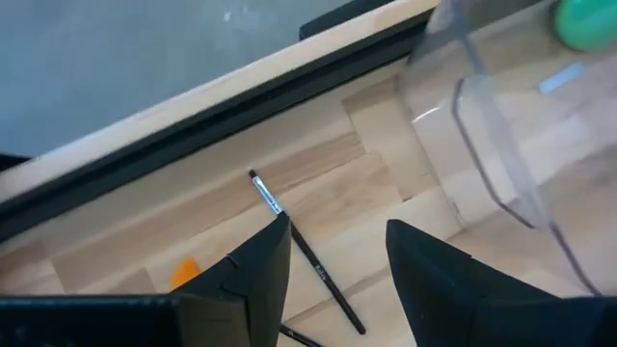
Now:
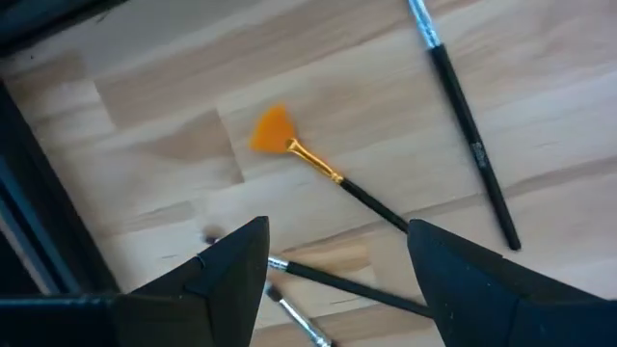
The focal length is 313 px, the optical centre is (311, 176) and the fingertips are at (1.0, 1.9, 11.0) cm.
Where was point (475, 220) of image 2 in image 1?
[333, 317]
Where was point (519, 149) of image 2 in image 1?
[345, 265]
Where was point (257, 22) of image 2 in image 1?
[174, 207]
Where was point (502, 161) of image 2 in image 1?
[337, 273]
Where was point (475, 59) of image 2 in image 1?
[305, 216]
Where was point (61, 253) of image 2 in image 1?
out of view
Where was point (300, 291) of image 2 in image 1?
out of view
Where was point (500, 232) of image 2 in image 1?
[351, 324]
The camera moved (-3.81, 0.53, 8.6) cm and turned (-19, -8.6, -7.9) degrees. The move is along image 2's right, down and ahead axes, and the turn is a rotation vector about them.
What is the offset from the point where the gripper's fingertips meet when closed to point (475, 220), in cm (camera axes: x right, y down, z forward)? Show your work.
Same point in image 1: (333, 317)
Lens distortion: small
With the camera's turn undone = (333, 317) rotated by (19, 8.6, 7.9) degrees = (366, 211)
Disparity in x = 366 - 475 = -109 px
Pixels from centre = 366 - 311 = 55 px
Depth = (focal length * move right - pixels from centre * move ahead) / disparity = (313 * (-3.81) - 55 * 8.6) / (-109) = (-1192.53 - 473) / (-109) = -1665.53 / (-109) = 15.3 cm
Right of the camera: about 8.2 cm
Down from the camera: about 2.2 cm
Offset = (right, down, depth) - fingertips = (8.2, 2.2, 15.3) - (1.0, 1.9, 11.0) = (7.2, 0.3, 4.3) cm
Between the fingers? no
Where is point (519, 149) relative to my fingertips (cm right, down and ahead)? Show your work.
Same point in image 1: (345, 265)
Lens distortion: small
With the camera's turn undone = (345, 265) rotated by (19, 8.6, 7.9) degrees = (386, 167)
Disparity in x = 386 - 519 = -133 px
Pixels from centre = 386 - 311 = 75 px
Depth = (focal length * move right - pixels from centre * move ahead) / disparity = (313 * (-3.81) - 75 * 8.6) / (-133) = (-1192.53 - 645) / (-133) = -1837.53 / (-133) = 13.8 cm
Right of the camera = (x - centre x) * depth / focal length = (519 - 311) * 13.8 / 313 = 9.2 cm
Down from the camera = (y - centre y) * depth / focal length = (149 - 176) * 13.8 / 313 = -1.2 cm
Offset = (right, down, depth) - fingertips = (9.2, -1.2, 13.8) - (1.0, 1.9, 11.0) = (8.2, -3.1, 2.8) cm
Between the fingers? no
